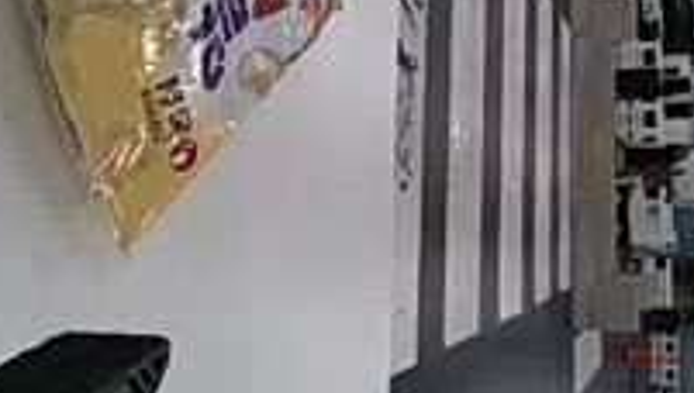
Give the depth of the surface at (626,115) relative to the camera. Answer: 866 centimeters.
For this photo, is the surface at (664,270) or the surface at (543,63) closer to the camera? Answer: The surface at (543,63).
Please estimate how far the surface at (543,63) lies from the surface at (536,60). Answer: 28 centimeters.
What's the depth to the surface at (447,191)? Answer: 325 centimeters.
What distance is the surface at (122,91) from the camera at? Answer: 33 centimeters.
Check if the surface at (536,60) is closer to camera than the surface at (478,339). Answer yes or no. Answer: No.
